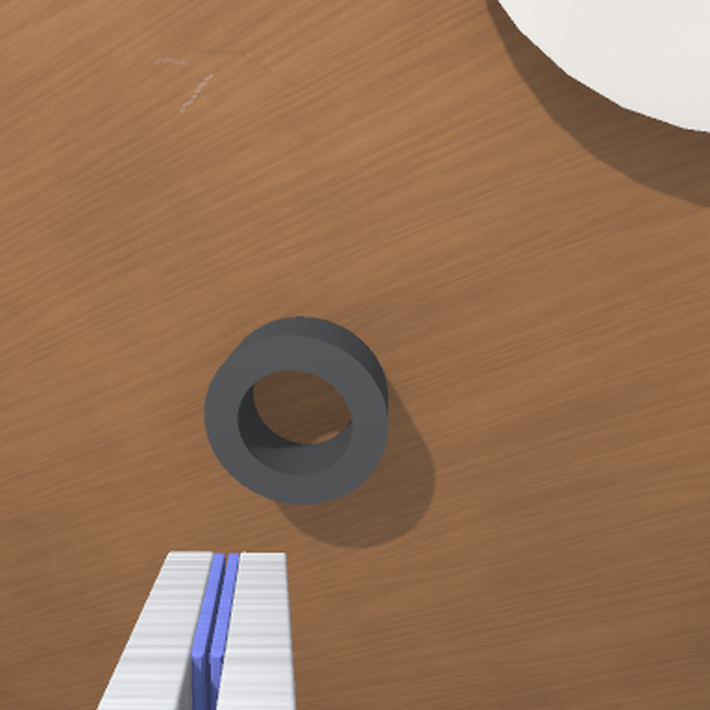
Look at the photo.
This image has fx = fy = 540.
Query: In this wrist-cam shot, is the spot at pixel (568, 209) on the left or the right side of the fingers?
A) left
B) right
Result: B) right
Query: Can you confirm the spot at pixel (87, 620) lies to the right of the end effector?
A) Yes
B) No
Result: B) No
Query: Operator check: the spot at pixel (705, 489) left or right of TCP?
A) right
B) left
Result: A) right
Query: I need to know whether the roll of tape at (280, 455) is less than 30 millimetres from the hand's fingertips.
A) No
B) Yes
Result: A) No
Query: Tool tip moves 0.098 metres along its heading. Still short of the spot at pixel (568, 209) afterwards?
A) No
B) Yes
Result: A) No
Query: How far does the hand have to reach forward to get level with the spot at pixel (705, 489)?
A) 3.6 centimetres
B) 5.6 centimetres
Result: B) 5.6 centimetres
